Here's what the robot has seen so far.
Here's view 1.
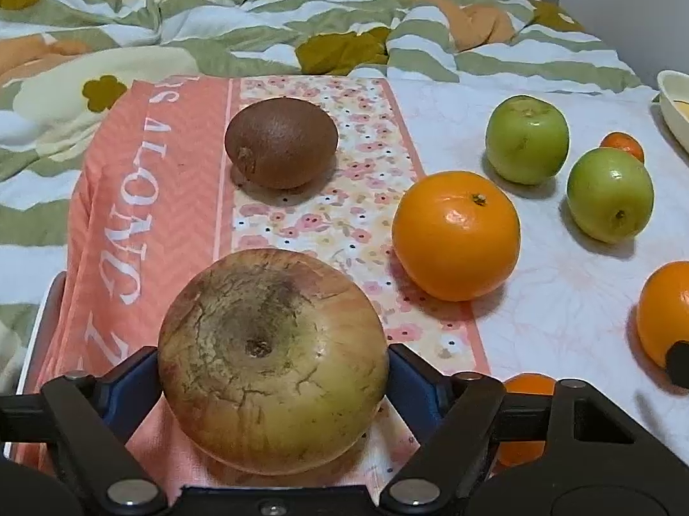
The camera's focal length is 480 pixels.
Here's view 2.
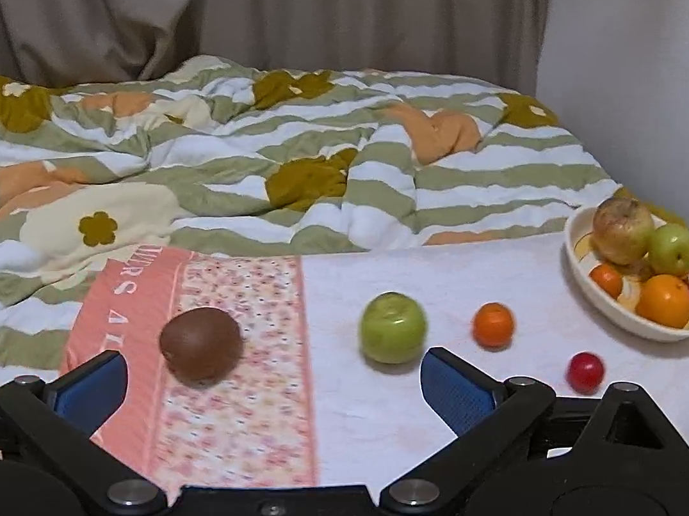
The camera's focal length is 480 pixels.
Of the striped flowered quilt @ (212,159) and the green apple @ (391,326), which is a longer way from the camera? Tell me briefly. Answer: The striped flowered quilt, it's more distant.
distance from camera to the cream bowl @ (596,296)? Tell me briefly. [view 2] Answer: Looks like 35 centimetres.
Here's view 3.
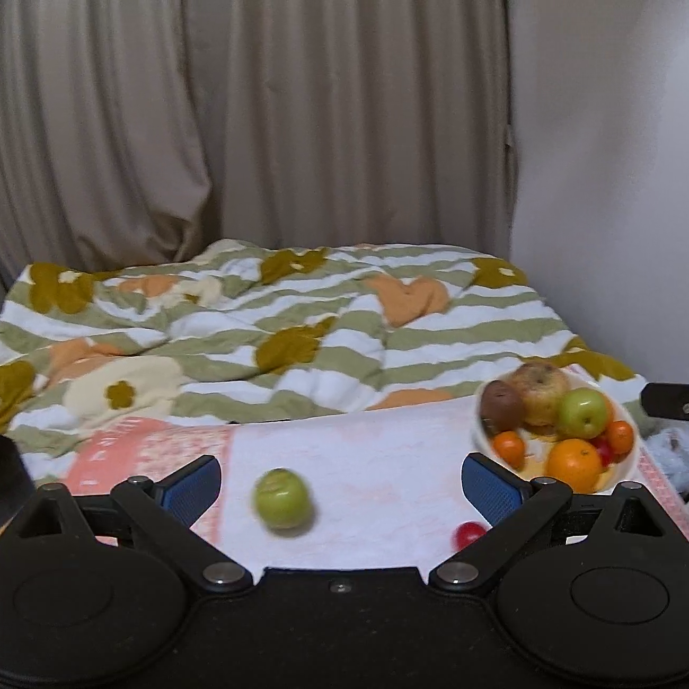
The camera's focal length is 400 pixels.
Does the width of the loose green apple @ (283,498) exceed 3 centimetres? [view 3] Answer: Yes.
